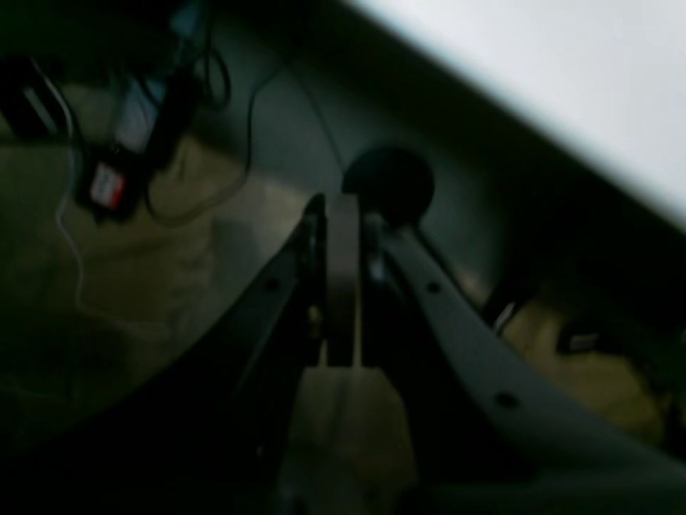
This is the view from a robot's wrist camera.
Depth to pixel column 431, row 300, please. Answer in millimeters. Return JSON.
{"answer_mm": 77}
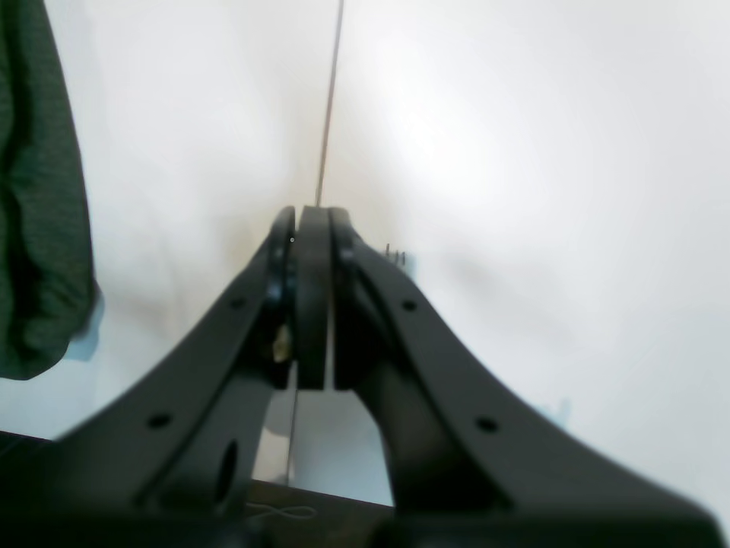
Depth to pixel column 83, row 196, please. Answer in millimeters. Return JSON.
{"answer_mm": 165}
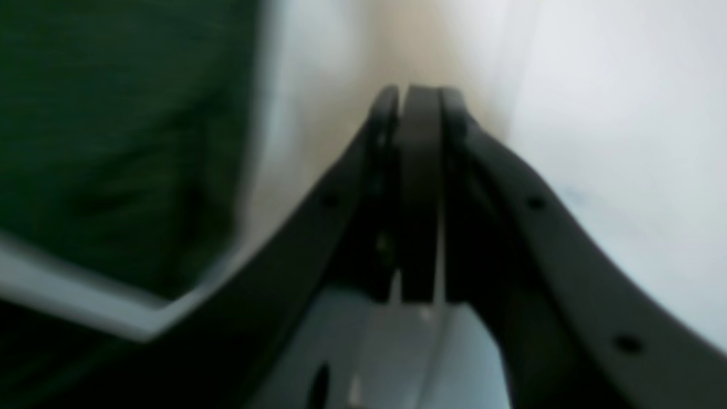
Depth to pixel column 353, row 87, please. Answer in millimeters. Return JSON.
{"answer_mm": 195}
